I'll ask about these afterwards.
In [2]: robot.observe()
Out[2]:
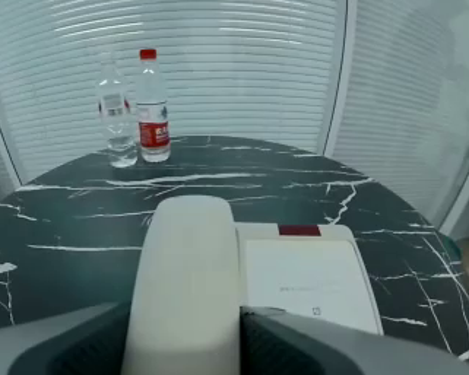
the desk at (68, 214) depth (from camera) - 10.7 in
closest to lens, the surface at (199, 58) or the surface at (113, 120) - The surface at (113, 120)
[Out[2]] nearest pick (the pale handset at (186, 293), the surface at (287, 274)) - The pale handset at (186, 293)
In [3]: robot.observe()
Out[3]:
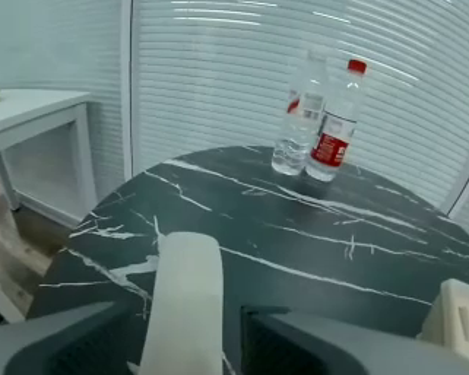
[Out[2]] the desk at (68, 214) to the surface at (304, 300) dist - 13.0 in
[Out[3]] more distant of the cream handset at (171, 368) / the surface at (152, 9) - The surface at (152, 9)
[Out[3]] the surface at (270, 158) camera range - 19.0 in
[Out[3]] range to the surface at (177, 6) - 19.2 in
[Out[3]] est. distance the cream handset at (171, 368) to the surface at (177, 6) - 28.3 in
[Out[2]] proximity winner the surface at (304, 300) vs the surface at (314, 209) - The surface at (304, 300)
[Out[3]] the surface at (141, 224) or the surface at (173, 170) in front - The surface at (141, 224)
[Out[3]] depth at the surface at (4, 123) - 12.8 in
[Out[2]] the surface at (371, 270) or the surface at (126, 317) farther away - The surface at (371, 270)
